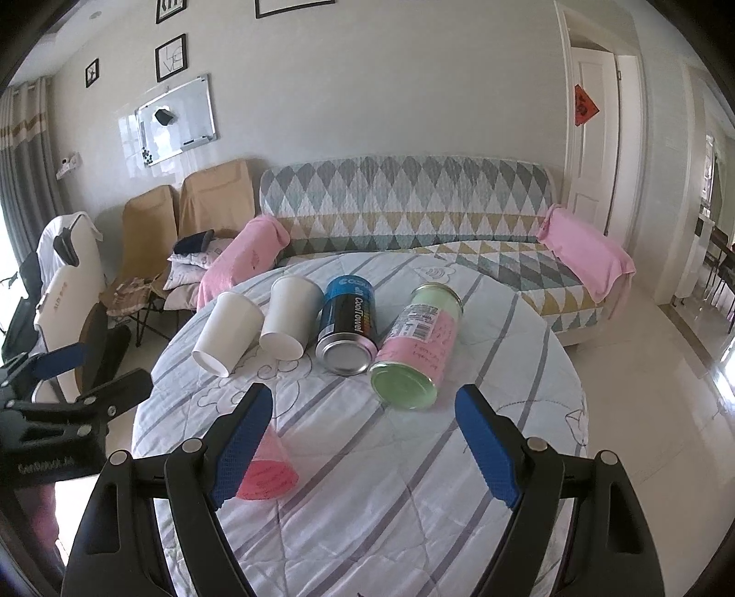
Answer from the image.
Operator: Considering the gripper fingers open to 7 centimetres, is the blue can at pixel column 348, row 327 narrow enough to fit between them? Return JSON.
Robot: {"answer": true}
Operator: In the wrist camera's frame, what's the left/right, up/down and forward/back translation from the blue can at pixel column 348, row 327 to the green-lidded jar at pixel column 415, row 349? [centimeters] Count left and down and forward as positive. Return JSON.
Robot: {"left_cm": -5.9, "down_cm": 1.7, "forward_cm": -3.9}
